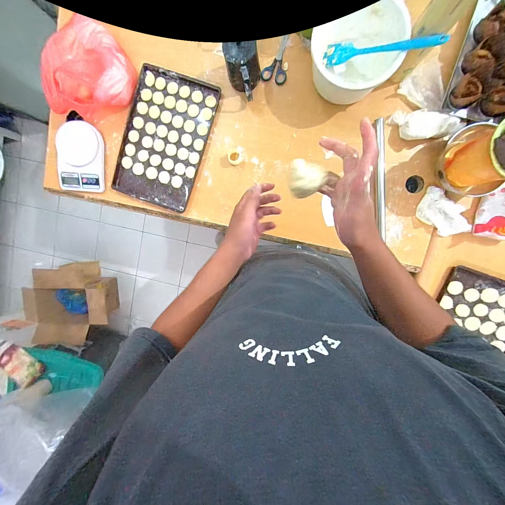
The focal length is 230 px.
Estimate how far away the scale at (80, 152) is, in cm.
69.2
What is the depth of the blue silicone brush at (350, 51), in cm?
54.1
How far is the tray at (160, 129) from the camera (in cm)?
68.2
